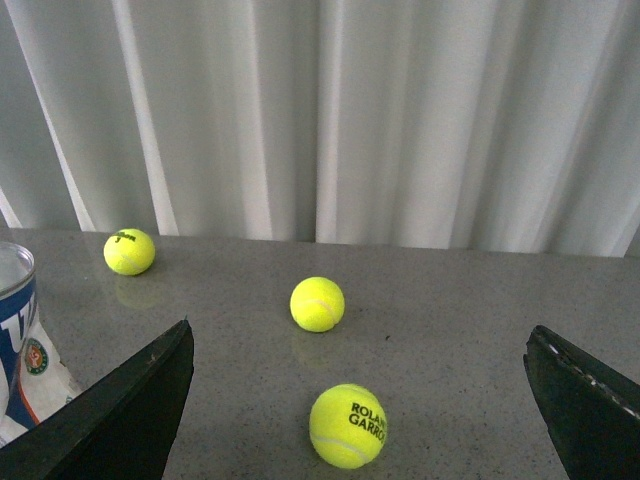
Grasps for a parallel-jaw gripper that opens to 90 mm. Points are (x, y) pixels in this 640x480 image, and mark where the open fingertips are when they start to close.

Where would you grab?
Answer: [[280, 309], [353, 305]]

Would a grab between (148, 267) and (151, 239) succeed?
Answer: No

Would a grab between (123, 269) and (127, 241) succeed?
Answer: Yes

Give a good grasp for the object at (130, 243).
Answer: [[98, 255], [158, 253]]

